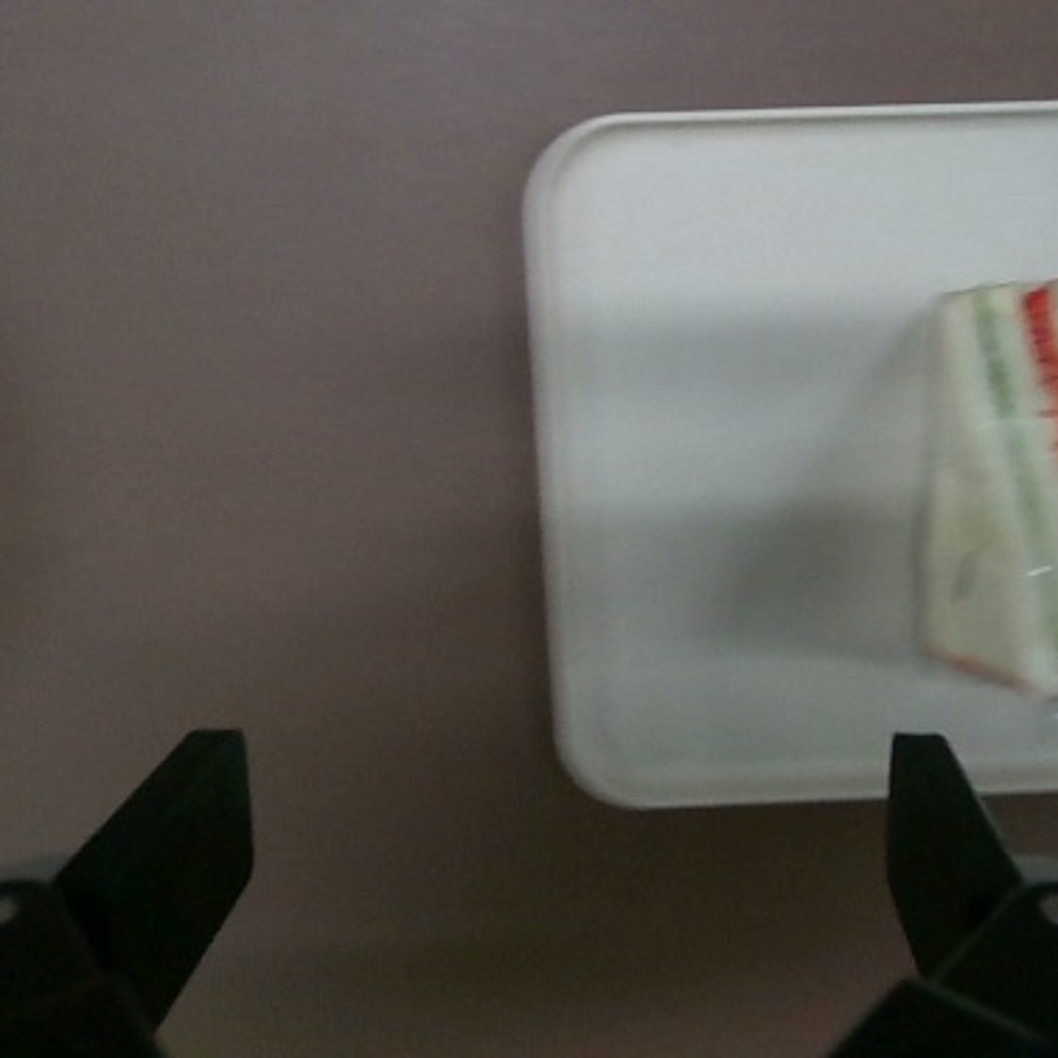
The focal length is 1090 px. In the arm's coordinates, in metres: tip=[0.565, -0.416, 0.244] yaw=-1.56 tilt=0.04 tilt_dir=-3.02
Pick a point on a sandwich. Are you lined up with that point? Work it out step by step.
Sandwich: at (1045, 512)
Spot straight below the gripper: (618, 411)
Error right in the picture ≈ 0.132 m
Error up in the picture ≈ -0.017 m
Picture right, in the arm's axes = (cos(yaw), sin(yaw)) = (cos(-1.56), sin(-1.56)) = (0.011, -1.000)
Picture up, in the arm's axes = (-sin(yaw), cos(yaw)) = (1.000, 0.011)
Move = error right × picture right + error up × picture up = 0.132 × (0.011, -1.000) + (-0.017) × (1.000, 0.011) = (-0.016, -0.132) m
Goal = tip + move = (0.565, -0.416) + (-0.016, -0.132) = (0.549, -0.548) m
Distance to move = √((-0.016)² + (-0.132)²) = 0.133 m
Lined up (within 0.02 m)? 0.133 ≥ 0.02, so no
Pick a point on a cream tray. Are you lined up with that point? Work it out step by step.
Cream tray: at (708, 416)
Spot straight below the gripper: (618, 411)
Error right in the picture ≈ 0.033 m
Error up in the picture ≈ -0.002 m
Picture right, in the arm's axes = (cos(yaw), sin(yaw)) = (cos(-1.56), sin(-1.56)) = (0.011, -1.000)
Picture up, in the arm's axes = (-sin(yaw), cos(yaw)) = (1.000, 0.011)
Move = error right × picture right + error up × picture up = 0.033 × (0.011, -1.000) + (-0.002) × (1.000, 0.011) = (-0.002, -0.033) m
Goal = tip + move = (0.565, -0.416) + (-0.002, -0.033) = (0.563, -0.449) m
Distance to move = √((-0.002)² + (-0.033)²) = 0.033 m
Lined up (within 0.02 m)? 0.033 ≥ 0.02, so no
